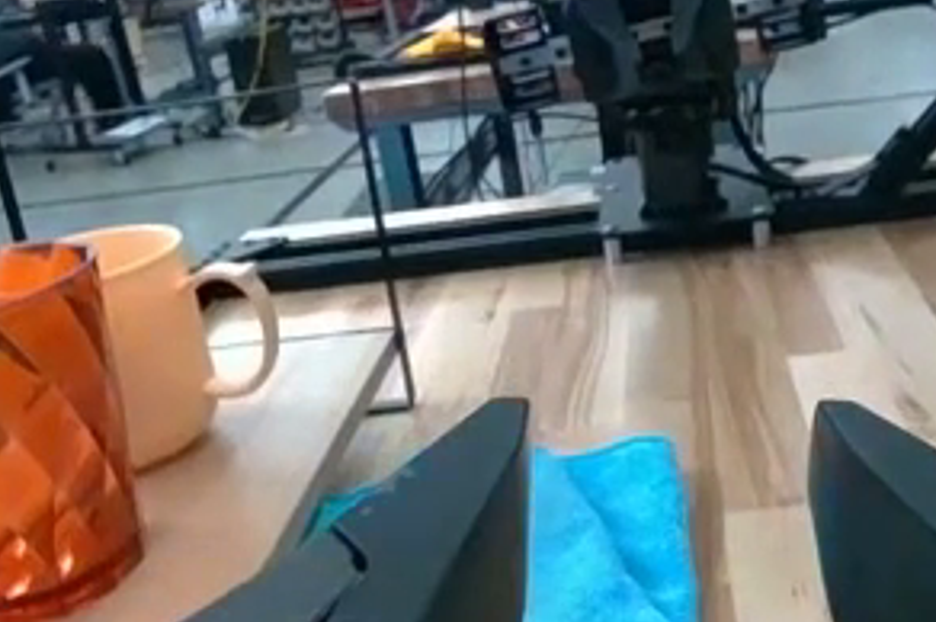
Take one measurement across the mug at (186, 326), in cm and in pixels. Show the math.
Actual span: about 8.9 cm
Opposite edges: (157, 225), (212, 416)
Span in pixels = sqrt((212 - 157)^2 + (416 - 225)^2) = 199 px
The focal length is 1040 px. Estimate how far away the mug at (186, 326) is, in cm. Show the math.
Depth = focal length * actual span / span in pixels = 1040 * 8.9 / 199 = 46.5 cm
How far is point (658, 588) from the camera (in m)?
0.38
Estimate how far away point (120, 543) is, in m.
0.37
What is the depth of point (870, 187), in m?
0.75
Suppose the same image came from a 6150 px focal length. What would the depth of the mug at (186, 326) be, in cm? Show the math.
Depth = focal length * actual span / span in pixels = 6150 * 8.9 / 199 = 275.1 cm
